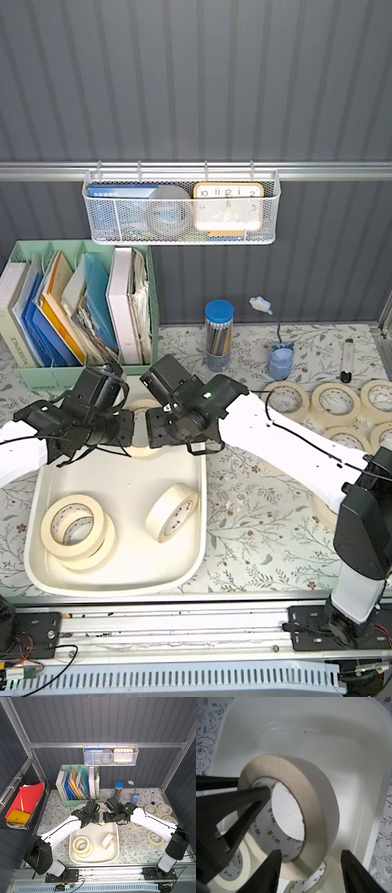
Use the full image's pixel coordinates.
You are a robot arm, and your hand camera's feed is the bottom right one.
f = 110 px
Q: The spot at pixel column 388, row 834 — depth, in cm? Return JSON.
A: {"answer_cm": 20.3}
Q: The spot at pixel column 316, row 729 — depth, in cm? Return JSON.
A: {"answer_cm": 26.1}
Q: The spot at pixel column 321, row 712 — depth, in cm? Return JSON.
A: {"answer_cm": 24.2}
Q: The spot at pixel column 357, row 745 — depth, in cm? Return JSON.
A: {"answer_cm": 22.2}
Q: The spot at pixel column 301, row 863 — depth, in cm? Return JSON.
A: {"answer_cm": 10.2}
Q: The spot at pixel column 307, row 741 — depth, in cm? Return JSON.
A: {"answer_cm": 27.2}
